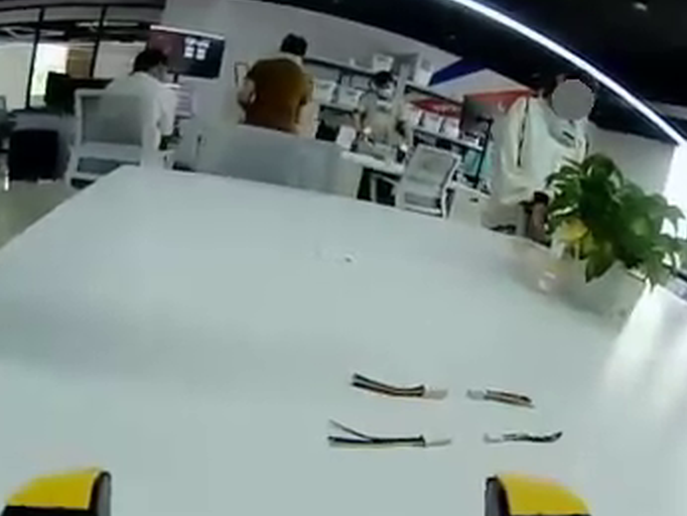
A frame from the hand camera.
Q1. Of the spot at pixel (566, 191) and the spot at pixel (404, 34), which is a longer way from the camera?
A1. The spot at pixel (404, 34).

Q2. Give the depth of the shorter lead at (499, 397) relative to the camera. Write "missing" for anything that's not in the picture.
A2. 0.39 metres.

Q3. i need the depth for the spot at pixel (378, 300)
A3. 0.56 metres.

